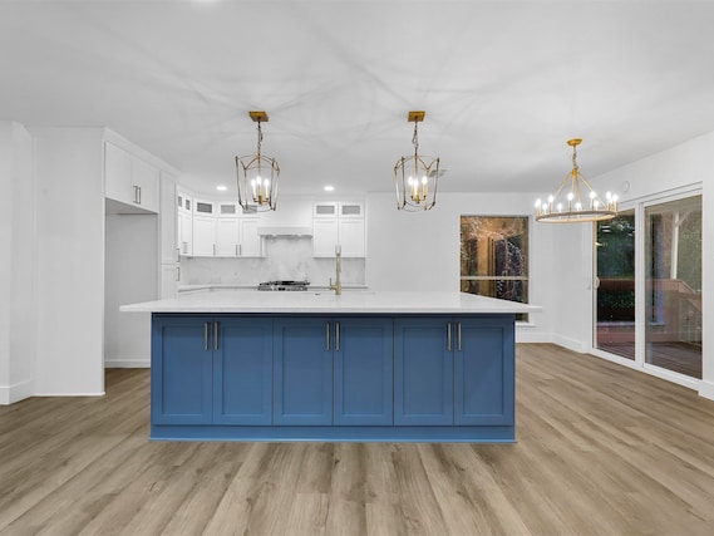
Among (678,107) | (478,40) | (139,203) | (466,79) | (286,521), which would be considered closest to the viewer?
(286,521)

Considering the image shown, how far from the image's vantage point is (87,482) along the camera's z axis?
7.32 ft

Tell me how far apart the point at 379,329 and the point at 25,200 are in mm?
3429

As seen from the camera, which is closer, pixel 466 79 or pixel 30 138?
pixel 466 79

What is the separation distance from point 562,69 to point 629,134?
176cm

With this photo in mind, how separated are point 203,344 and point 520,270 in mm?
5498

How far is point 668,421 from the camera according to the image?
3233 mm

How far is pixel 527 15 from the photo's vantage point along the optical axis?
6.88ft

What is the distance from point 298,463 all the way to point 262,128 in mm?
2781

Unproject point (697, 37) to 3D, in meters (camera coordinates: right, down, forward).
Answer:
(1.88, -1.28, 2.30)

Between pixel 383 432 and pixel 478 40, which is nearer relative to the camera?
pixel 478 40

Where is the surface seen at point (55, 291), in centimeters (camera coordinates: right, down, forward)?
(-277, 22, 374)

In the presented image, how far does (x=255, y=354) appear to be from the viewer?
9.32 ft

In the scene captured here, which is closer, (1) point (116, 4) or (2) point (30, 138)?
(1) point (116, 4)

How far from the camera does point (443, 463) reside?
2.51 m

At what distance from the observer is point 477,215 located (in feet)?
22.0

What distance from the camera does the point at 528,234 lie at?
6763 millimetres

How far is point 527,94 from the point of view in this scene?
3.00 meters

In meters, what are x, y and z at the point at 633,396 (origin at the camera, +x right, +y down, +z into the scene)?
(2.58, 1.20, 3.87)

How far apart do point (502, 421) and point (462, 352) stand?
0.54m

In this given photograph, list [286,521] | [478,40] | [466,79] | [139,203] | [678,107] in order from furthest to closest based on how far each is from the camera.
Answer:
[139,203] > [678,107] > [466,79] > [478,40] > [286,521]

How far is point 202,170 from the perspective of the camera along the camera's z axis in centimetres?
521

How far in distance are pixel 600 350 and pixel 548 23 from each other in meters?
4.80
